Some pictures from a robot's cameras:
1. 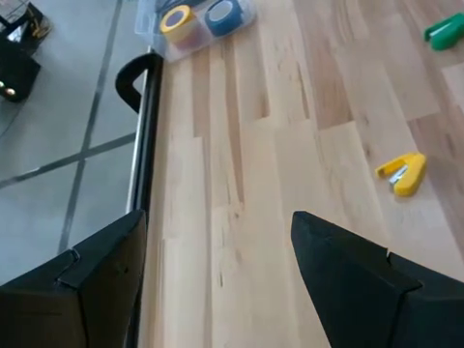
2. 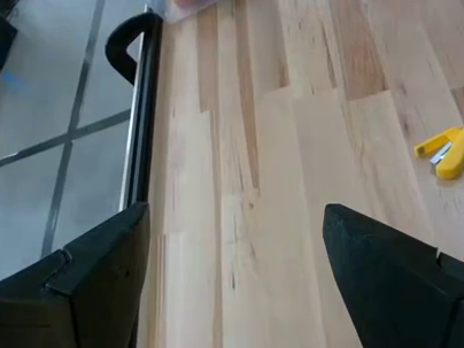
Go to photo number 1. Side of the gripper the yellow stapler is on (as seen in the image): right
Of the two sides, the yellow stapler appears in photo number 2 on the right.
